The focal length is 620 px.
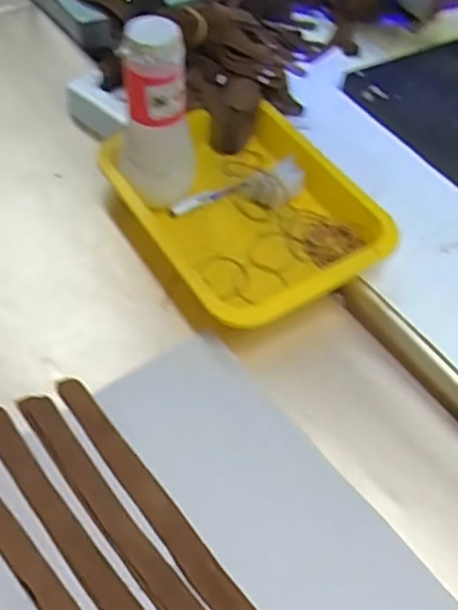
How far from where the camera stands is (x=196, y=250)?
0.562m

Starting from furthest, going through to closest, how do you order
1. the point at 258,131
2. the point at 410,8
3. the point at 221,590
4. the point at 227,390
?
1. the point at 410,8
2. the point at 258,131
3. the point at 227,390
4. the point at 221,590

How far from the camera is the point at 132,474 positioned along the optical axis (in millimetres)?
442

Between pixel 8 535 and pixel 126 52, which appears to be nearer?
pixel 8 535

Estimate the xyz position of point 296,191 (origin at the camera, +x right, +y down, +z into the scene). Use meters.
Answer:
(0.067, -0.113, 0.613)

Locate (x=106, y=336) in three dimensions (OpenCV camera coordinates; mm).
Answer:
(-101, 26, 512)

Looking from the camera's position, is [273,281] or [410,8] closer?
[273,281]

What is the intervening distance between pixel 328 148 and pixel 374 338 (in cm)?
25.2

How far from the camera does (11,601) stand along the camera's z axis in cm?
38.1

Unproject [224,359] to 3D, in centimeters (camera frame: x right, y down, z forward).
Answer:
(-0.4, 4.5, 50.9)

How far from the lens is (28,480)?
1.430 feet

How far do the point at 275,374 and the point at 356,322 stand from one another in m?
0.102

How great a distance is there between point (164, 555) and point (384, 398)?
0.211 m

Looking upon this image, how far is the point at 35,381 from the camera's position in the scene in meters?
0.474

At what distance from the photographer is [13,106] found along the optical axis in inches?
26.58

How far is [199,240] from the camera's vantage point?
57.1 centimetres

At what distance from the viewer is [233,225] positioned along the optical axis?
59.0 centimetres

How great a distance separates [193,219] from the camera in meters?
0.594

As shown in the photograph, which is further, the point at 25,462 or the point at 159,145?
the point at 159,145

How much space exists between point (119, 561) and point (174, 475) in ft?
0.224

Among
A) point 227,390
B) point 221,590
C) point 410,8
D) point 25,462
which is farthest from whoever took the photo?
point 410,8

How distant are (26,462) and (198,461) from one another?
12.2cm

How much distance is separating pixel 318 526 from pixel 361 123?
0.460 metres
